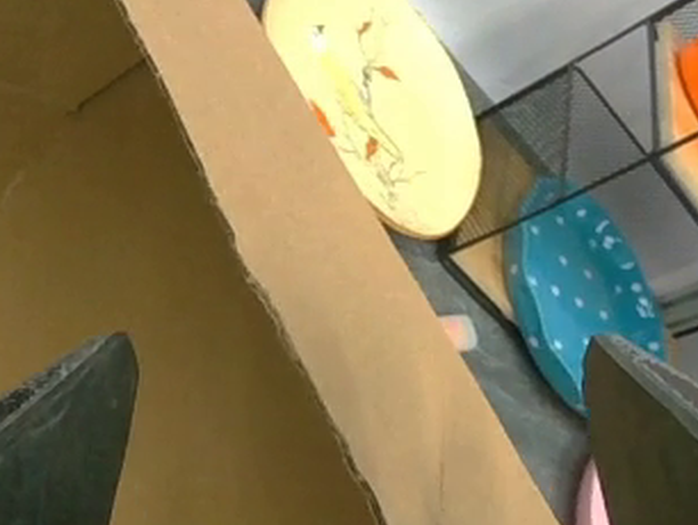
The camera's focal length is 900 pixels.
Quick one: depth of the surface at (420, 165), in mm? Around 590mm.
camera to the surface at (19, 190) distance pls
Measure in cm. Around 26.3cm.
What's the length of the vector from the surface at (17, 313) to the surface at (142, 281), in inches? Around 2.0in.
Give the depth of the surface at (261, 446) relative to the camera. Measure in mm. Around 231mm.
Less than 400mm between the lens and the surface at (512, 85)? No.
